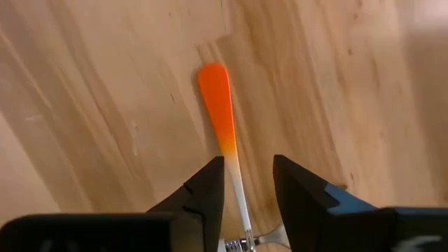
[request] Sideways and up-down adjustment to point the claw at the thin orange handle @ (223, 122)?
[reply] 0.013m left, 0.012m up
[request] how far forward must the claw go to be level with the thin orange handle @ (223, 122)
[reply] 0.027m
